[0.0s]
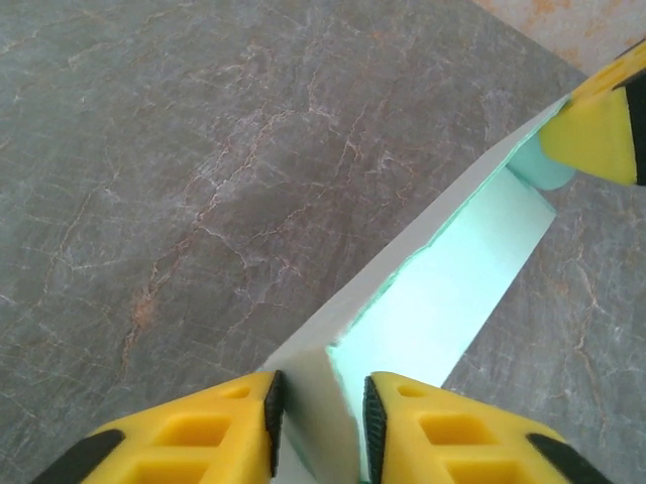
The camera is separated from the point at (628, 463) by 233 mm.
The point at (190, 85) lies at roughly 309 mm from the camera.
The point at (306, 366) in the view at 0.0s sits 81 mm from the camera.
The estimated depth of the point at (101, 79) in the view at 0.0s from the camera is 290 mm.
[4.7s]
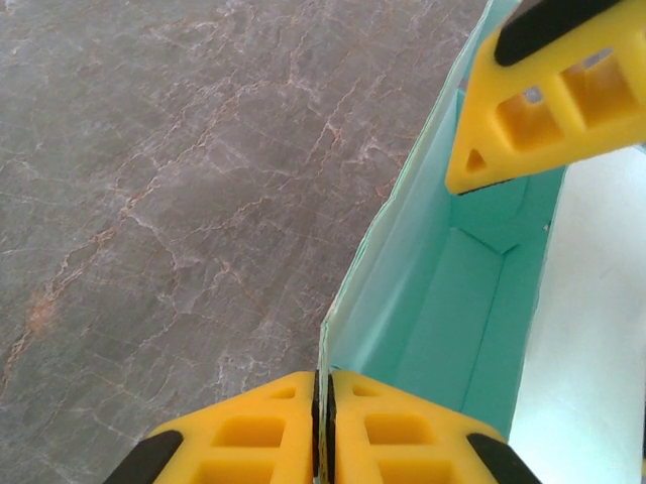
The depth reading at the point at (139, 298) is 192 mm.
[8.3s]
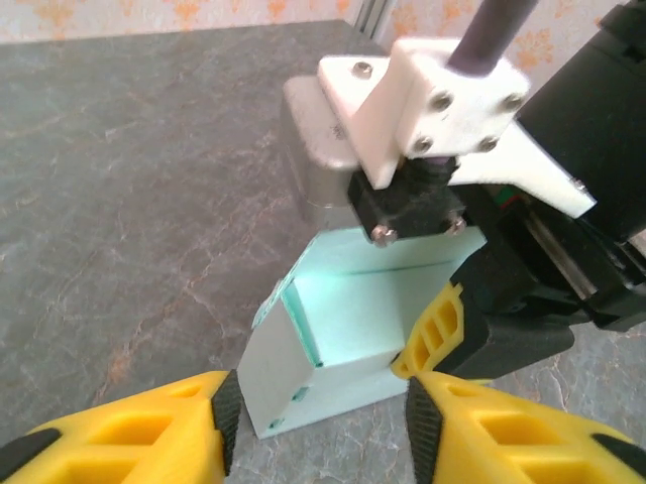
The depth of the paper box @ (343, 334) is 157 mm.
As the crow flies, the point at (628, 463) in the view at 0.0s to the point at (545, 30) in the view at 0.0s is 529 mm.
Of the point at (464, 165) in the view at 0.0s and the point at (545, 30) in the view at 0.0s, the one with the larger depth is the point at (545, 30) in the view at 0.0s.
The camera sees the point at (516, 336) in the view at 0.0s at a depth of 261 mm.
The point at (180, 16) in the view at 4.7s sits 283 mm from the camera.
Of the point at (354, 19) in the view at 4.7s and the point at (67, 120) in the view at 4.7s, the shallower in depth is the point at (67, 120) in the view at 4.7s.
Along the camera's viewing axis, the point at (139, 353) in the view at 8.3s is 231 mm out.
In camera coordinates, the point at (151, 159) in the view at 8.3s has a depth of 332 mm.
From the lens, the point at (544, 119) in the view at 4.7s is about 71 mm away.
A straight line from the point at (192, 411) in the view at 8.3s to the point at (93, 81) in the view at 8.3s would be 403 mm long.
